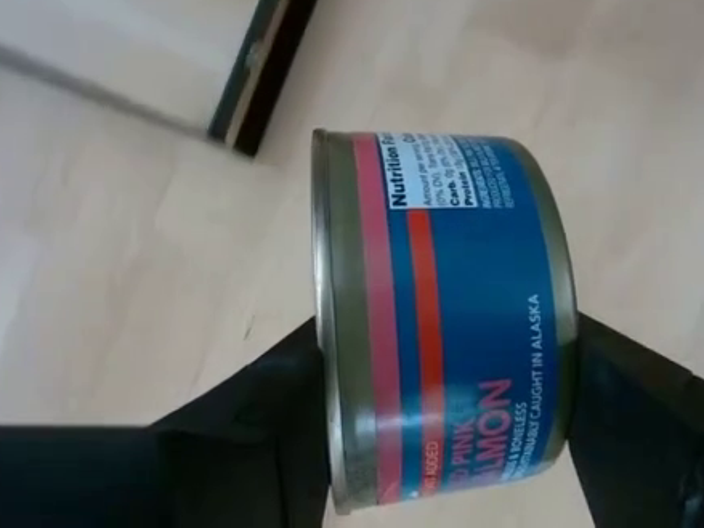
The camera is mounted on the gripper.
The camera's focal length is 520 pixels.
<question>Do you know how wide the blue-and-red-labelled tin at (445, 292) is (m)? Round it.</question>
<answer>0.04 meters.</answer>
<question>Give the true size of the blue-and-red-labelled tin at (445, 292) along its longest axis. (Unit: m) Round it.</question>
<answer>0.07 meters.</answer>
